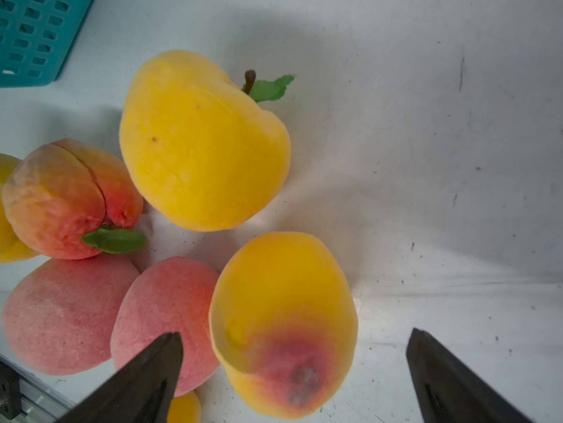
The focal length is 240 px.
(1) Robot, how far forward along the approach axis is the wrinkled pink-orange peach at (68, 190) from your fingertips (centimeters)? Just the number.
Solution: 6.2
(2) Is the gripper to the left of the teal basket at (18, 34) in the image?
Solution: No
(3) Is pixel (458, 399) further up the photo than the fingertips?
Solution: No
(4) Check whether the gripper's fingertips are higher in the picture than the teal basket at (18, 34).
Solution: No
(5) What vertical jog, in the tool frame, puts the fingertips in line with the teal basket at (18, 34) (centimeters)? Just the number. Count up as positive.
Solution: 11.4
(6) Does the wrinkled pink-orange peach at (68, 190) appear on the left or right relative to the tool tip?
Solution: left
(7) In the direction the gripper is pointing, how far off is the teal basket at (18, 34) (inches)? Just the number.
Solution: 4.5
